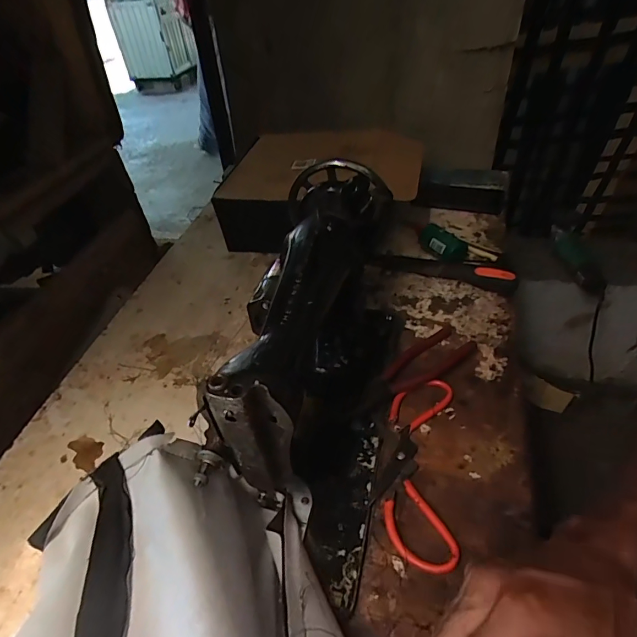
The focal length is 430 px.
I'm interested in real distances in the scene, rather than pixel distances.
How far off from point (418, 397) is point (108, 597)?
346 millimetres

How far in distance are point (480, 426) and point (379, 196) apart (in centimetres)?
27.9

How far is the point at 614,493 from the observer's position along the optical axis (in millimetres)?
1240

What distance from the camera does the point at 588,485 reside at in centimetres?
127.6

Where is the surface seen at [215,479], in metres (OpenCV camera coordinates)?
(-0.092, 0.144, 0.379)

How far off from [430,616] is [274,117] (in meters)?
1.293

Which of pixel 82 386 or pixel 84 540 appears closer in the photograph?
pixel 84 540

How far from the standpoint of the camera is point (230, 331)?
0.608 meters

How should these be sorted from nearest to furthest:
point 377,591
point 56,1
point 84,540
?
point 84,540, point 377,591, point 56,1

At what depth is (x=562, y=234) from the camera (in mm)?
1228

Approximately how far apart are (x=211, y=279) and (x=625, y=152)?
4.089ft

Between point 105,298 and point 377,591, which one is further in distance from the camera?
point 105,298

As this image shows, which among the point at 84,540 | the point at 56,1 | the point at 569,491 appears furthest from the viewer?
the point at 569,491

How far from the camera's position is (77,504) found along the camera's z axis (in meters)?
0.370

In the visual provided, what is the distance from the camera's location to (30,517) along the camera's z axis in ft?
1.450

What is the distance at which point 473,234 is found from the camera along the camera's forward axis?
72.5cm

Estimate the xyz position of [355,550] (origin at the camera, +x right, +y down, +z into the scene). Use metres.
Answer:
(0.034, 0.212, 0.389)

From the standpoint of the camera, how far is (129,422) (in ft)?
1.684

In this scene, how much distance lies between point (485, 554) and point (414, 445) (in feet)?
0.395

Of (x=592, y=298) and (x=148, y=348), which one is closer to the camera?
(x=148, y=348)

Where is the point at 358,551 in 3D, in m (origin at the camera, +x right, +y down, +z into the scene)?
(0.037, 0.213, 0.388)

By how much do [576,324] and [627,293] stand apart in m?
0.153

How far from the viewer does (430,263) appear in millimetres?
653
